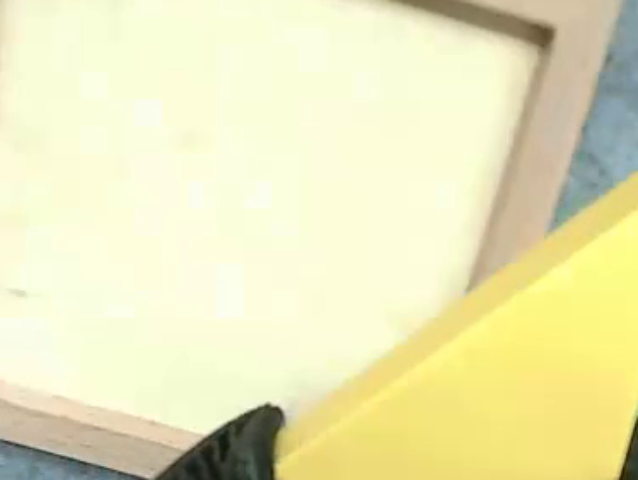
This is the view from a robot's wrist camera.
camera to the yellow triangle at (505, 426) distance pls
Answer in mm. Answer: I'd estimate 103 mm.
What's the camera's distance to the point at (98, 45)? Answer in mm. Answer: It's 154 mm away.
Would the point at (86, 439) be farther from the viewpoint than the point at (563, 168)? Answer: Yep
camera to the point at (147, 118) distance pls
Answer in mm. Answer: 156 mm from the camera.
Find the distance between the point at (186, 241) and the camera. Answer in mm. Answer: Close to 160 mm.
